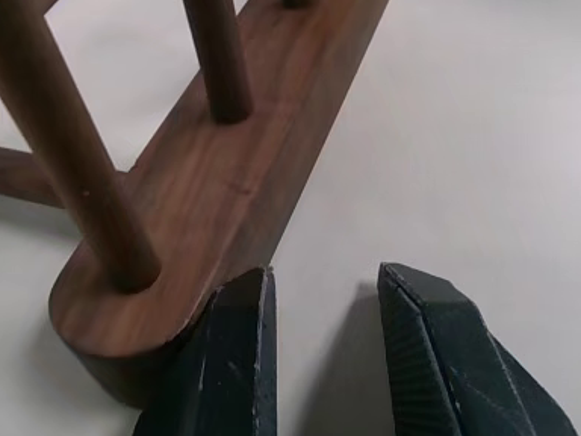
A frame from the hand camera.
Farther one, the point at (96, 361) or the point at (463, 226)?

the point at (463, 226)

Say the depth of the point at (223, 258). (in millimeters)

91mm

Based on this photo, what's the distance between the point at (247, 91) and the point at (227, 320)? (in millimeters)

46mm

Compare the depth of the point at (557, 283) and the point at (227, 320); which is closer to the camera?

the point at (227, 320)

